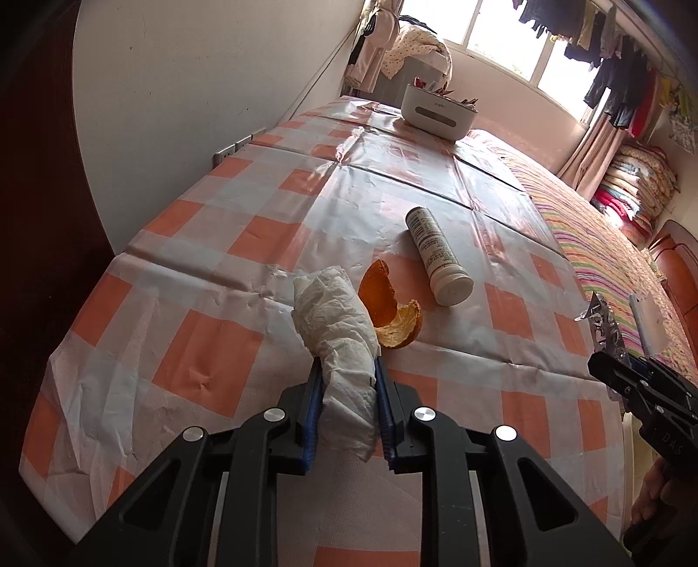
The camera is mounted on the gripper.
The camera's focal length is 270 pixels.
Q1. Which one is deeper in the image, the spot at (313, 347) or the spot at (155, 286)?
A1. The spot at (155, 286)

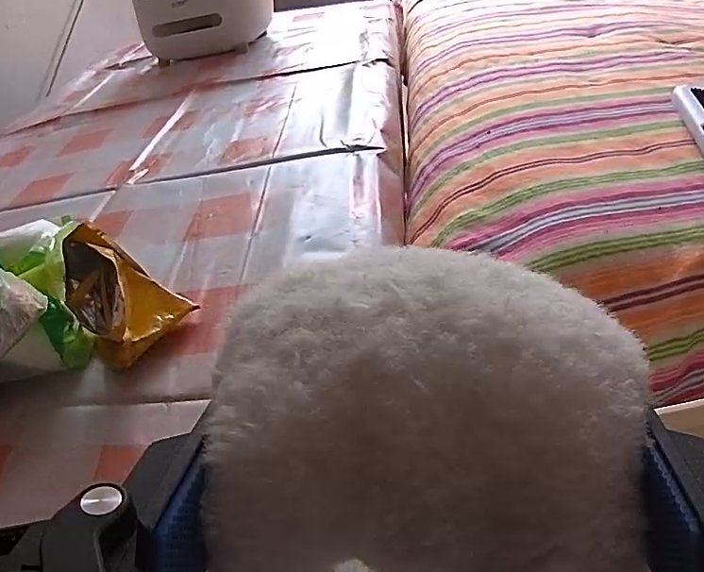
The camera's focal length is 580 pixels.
Q2. Which one is deeper in the image, the spot at (9, 451) or the spot at (601, 426)?
A2. The spot at (9, 451)

